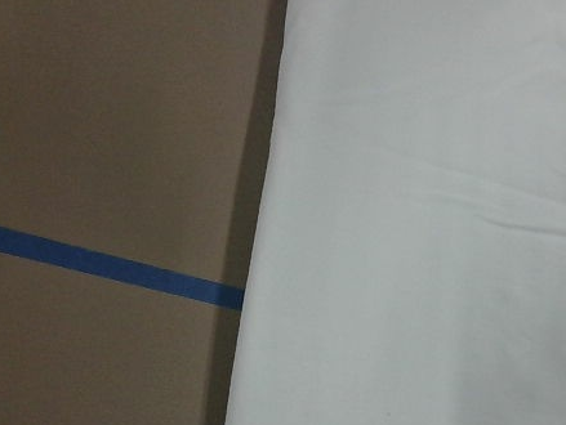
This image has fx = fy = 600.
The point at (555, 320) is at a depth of 33.7 centimeters.
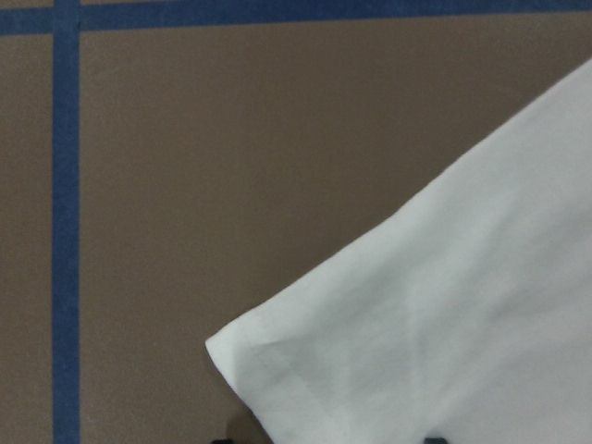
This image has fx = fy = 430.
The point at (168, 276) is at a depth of 15.4 centimeters.
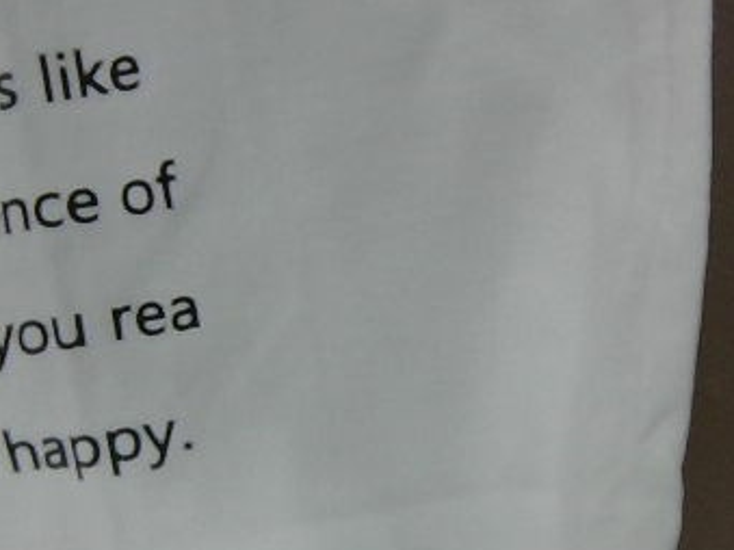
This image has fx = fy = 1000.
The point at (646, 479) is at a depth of 16.7 centimeters.
